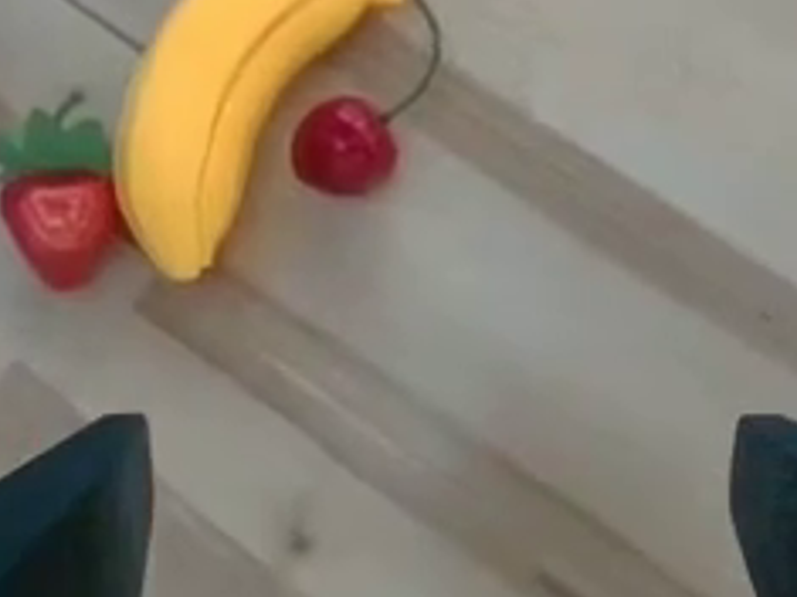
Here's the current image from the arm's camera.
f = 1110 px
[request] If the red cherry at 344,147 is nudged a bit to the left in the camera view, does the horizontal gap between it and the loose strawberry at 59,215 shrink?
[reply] yes
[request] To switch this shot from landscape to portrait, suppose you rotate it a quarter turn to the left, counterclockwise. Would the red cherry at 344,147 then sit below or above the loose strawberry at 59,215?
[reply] above
